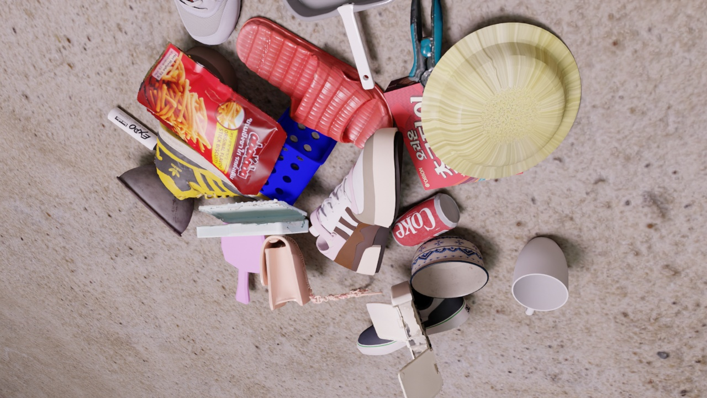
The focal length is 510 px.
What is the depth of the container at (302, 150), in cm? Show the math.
Opposite edges: (311, 129), (264, 196)
Actual size across the line of sight ~ 11.9 cm
Size in pixels = sqrt((311 - 264)**2 + (196 - 129)**2) = 82 px
Distance = focal length * actual size / size in pixels = 510 * 11.9 / 82 = 74.0 cm
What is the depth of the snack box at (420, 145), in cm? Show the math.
Opposite edges: (391, 81), (457, 185)
Actual size across the line of sight ~ 15.7 cm
Size in pixels = sqrt((457 - 391)**2 + (185 - 81)**2) = 123 px
Distance = focal length * actual size / size in pixels = 510 * 15.7 / 123 = 65.1 cm
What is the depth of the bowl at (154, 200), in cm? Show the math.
Opposite edges: (126, 171), (188, 225)
Actual size across the line of sight ~ 14.2 cm
Size in pixels = sqrt((188 - 126)**2 + (225 - 171)**2) = 82 px
Distance = focal length * actual size / size in pixels = 510 * 14.2 / 82 = 88.3 cm
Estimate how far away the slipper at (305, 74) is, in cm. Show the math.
Opposite edges: (237, 36), (392, 126)
Actual size across the line of sight ~ 23.6 cm
Size in pixels = sqrt((392 - 237)**2 + (126 - 36)**2) = 179 px
Distance = focal length * actual size / size in pixels = 510 * 23.6 / 179 = 67.2 cm
